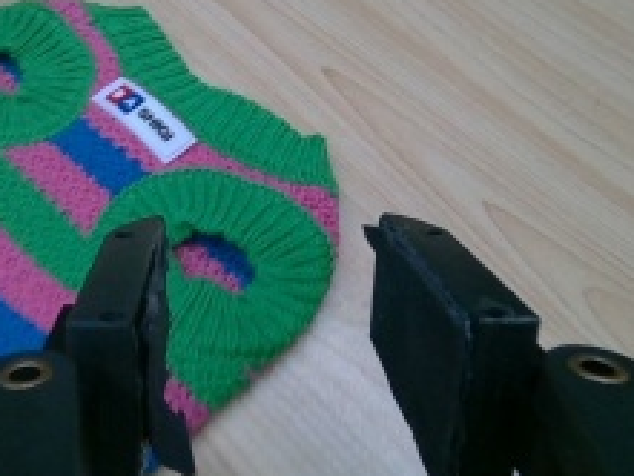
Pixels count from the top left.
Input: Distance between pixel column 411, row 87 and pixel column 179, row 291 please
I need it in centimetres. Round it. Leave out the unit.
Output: 12
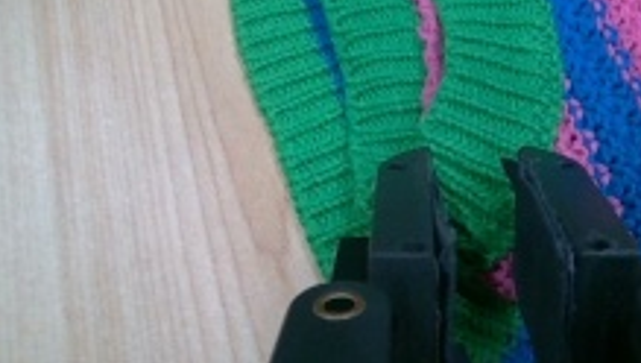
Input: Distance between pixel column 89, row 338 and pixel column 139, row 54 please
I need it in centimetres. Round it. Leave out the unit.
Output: 6
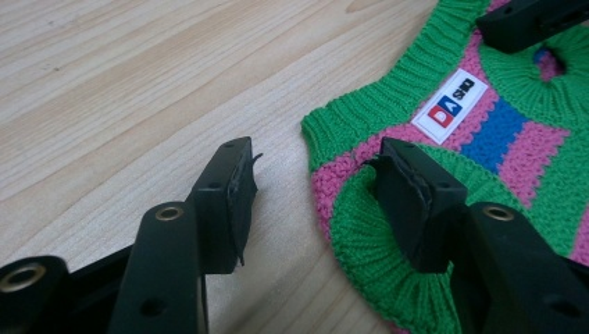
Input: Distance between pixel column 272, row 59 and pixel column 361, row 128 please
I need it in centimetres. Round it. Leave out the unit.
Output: 6
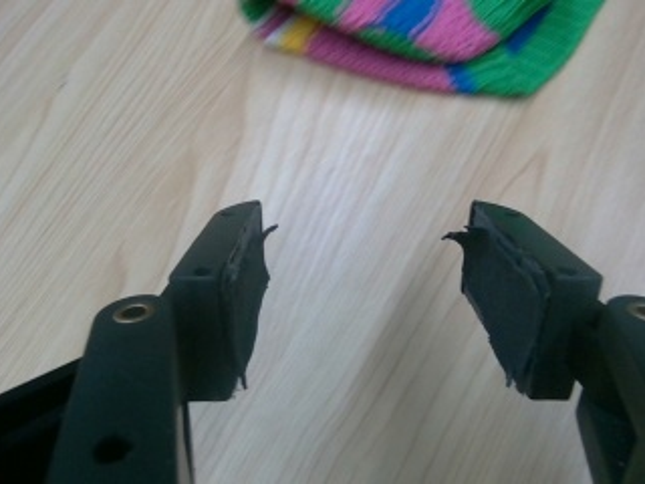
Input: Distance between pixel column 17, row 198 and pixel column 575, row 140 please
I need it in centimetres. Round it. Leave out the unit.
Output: 24
